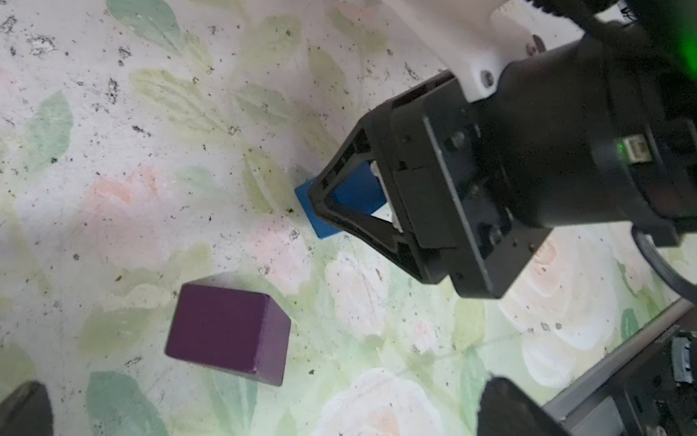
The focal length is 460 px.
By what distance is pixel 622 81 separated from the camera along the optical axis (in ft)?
0.454

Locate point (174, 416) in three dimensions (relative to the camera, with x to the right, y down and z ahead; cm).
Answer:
(-7.3, 7.5, 19.5)

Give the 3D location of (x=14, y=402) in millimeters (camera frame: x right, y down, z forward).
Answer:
(-60, 31, 80)

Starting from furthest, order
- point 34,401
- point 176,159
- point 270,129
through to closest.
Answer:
1. point 270,129
2. point 176,159
3. point 34,401

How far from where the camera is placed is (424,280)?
0.621ft

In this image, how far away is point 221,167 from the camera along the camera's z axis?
0.231 m

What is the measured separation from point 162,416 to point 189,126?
0.123 meters

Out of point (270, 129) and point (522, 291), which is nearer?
point (270, 129)

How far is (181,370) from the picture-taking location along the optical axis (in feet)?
0.656

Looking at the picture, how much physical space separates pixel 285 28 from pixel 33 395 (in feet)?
0.795

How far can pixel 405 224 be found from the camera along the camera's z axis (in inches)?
6.84

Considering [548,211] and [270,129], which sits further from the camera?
[270,129]

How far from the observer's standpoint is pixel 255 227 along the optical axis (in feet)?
0.776

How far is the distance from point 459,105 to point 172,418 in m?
0.160

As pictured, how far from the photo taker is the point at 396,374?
0.272m

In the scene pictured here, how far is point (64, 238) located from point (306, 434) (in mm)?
137

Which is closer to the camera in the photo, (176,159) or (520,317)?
(176,159)

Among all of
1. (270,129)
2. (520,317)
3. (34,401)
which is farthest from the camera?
(520,317)

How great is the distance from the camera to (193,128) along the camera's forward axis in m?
0.225

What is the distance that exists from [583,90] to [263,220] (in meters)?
0.151

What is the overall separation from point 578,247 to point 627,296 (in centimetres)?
6.2

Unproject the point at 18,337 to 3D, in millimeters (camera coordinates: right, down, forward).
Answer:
(-124, 42, 164)

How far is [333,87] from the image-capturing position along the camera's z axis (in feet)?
0.957
